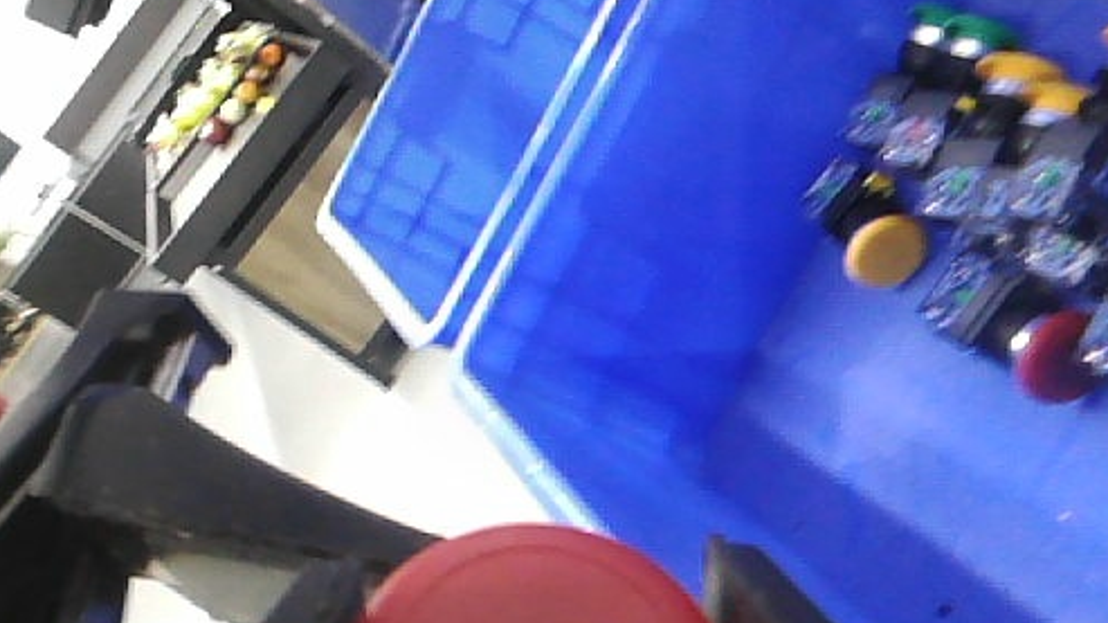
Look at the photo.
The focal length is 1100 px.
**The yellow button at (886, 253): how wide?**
Close to 3.8 centimetres.

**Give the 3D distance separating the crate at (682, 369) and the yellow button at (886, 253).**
Just about 12.8 centimetres.

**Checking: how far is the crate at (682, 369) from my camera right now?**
Its depth is about 61.2 centimetres.

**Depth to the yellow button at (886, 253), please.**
Approximately 54.0 centimetres.

